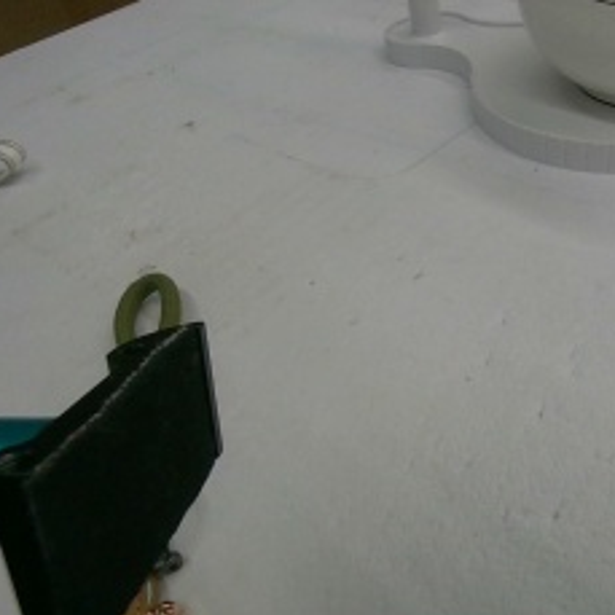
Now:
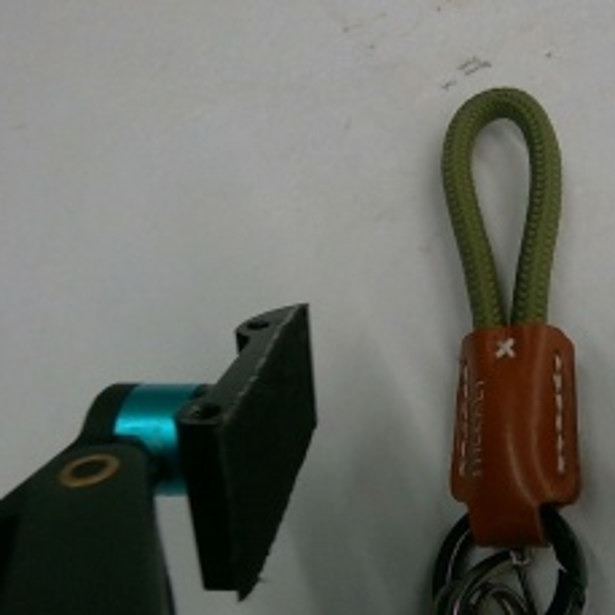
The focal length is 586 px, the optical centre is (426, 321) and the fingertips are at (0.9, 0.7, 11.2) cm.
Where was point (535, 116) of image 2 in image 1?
[165, 283]
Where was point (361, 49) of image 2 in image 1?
[76, 280]
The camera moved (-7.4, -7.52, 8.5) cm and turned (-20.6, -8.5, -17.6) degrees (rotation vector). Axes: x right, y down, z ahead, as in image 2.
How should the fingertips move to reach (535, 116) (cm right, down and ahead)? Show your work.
Same point in image 1: (165, 283)
Lens distortion: small
Corrected for the turn = (165, 283) rotated by (20.6, 8.5, 17.6) degrees = (298, -5)
Parallax in x = 298 − 535 = -237 px
Pixels from centre = 298 − 426 = -128 px
Depth = (focal length × move right − pixels from centre × move ahead) / parallax = (586 × (-7.4) − (-128) × 8.5) / (-237) = (-4336.4 − (-1088)) / (-237) = -3248.4 / (-237) = 13.7 cm
Right of the camera = (x − centre x) × depth / focal length = (535 − 426) × 13.7 / 586 = 2.5 cm
Down from the camera = (y − centre y) × depth / focal length = (116 − 321) × 13.7 / 586 = -4.8 cm
From the fingertips = (right, down, depth) − fingertips = (2.5, -4.8, 13.7) − (0.9, 0.7, 11.2) = (1.6, -5.5, 2.5) cm
Is that point where the fingertips would close? no
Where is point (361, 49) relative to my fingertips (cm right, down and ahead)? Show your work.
Same point in image 1: (76, 280)
Lens distortion: small
Corrected for the turn = (76, 280) rotated by (20.6, 8.5, 17.6) degrees = (212, -34)
Parallax in x = 212 − 361 = -149 px
Pixels from centre = 212 − 426 = -214 px
Depth = (focal length × move right − pixels from centre × move ahead) / parallax = (586 × (-7.4) − (-214) × 8.5) / (-149) = (-4336.4 − (-1819)) / (-149) = -2517.4 / (-149) = 16.9 cm
Right of the camera = (x − centre x) × depth / focal length = (361 − 426) × 16.9 / 586 = -1.9 cm
Down from the camera = (y − centre y) × depth / focal length = (49 − 321) × 16.9 / 586 = -7.8 cm
From the fingertips = (right, down, depth) − fingertips = (-1.9, -7.8, 16.9) − (0.9, 0.7, 11.2) = (-2.8, -8.5, 5.7) cm
Is that point where the fingertips would close? no
